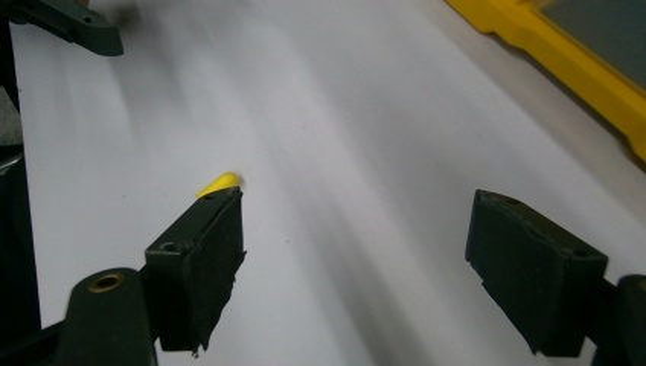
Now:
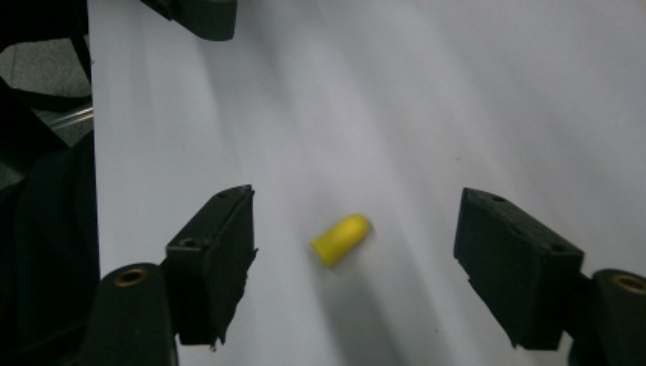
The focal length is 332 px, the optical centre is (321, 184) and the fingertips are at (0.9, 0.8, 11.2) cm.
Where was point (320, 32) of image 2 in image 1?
[208, 49]
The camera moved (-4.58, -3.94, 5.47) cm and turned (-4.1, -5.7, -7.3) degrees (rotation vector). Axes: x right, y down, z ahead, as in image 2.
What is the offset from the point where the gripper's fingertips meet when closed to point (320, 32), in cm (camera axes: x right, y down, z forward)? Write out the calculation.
Match in image 1: (208, 49)
Lens distortion: small
With the camera's turn undone = (208, 49) rotated by (4.1, 5.7, 7.3) degrees = (260, 13)
Shift in x = 260 - 320 = -60 px
Pixels from centre = 260 - 321 = -61 px
Depth = (focal length * move right - pixels from centre * move ahead) / shift = (332 * (-4.58) - (-61) * 5.47) / (-60) = (-1520.56 - (-333.67)) / (-60) = -1186.89 / (-60) = 19.8 cm
Right of the camera = (x - centre x) * depth / focal length = (320 - 321) * 19.8 / 332 = -0.1 cm
Down from the camera = (y - centre y) * depth / focal length = (32 - 184) * 19.8 / 332 = -9.1 cm
From the fingertips = (right, down, depth) - fingertips = (-0.1, -9.1, 19.8) - (0.9, 0.8, 11.2) = (-1.0, -9.9, 8.6) cm
Between the fingers? no
